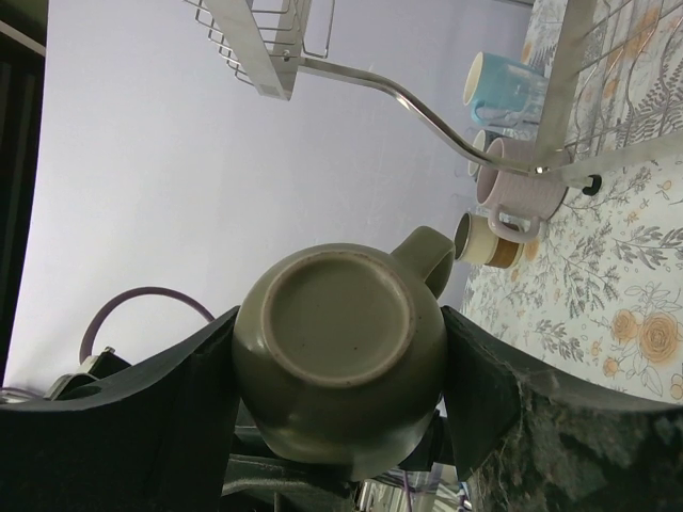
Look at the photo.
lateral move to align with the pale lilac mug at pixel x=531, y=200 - 23 cm to the right
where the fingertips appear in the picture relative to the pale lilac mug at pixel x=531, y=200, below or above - below
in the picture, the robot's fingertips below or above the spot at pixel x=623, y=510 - above
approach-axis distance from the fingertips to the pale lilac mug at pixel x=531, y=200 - 31 cm
